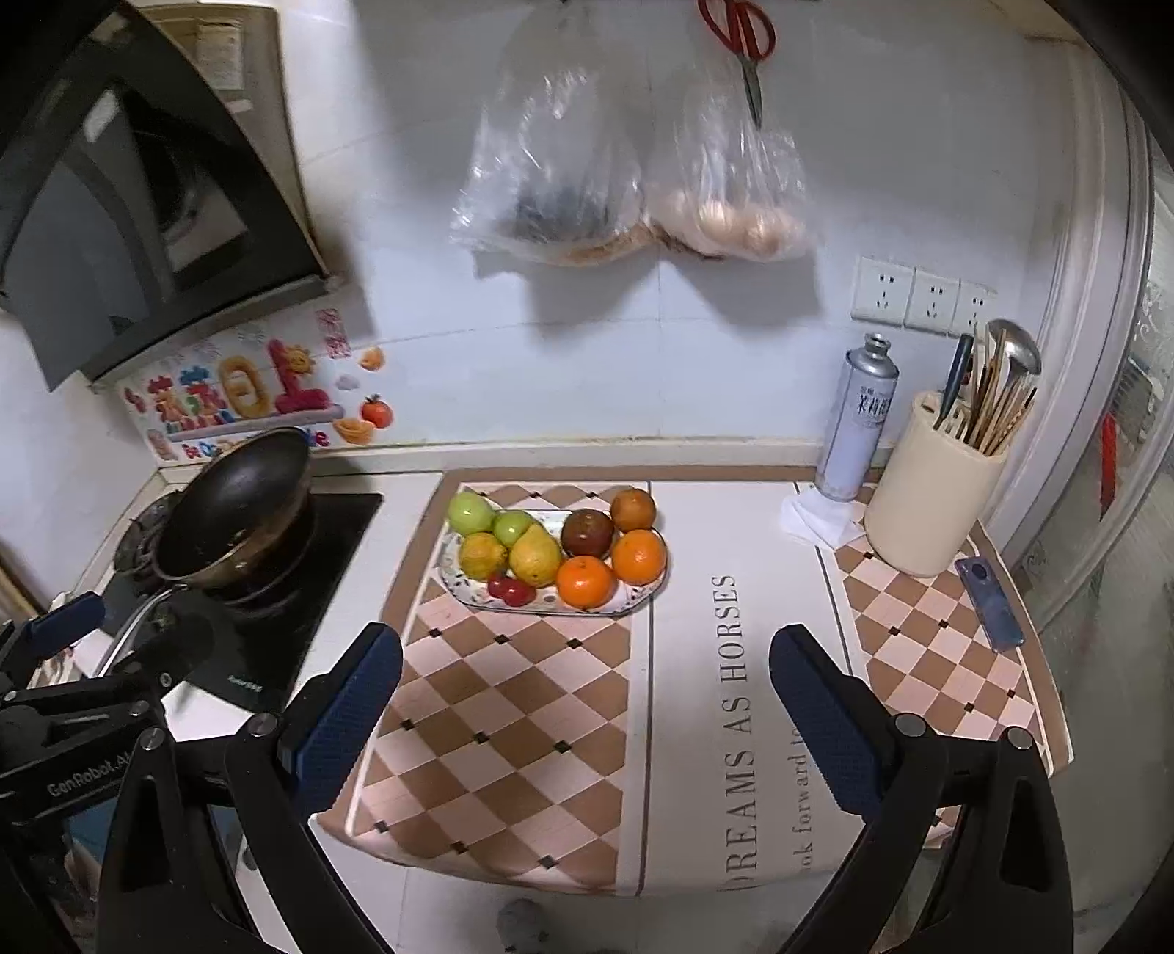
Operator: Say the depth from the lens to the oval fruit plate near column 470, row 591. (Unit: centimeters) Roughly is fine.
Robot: Its depth is about 53 centimeters.
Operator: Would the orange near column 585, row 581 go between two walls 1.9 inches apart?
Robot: Nope.
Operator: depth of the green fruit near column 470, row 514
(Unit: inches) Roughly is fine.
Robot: 22 inches or so.
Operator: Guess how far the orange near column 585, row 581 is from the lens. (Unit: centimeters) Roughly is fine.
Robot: The orange near column 585, row 581 sits about 48 centimeters away.
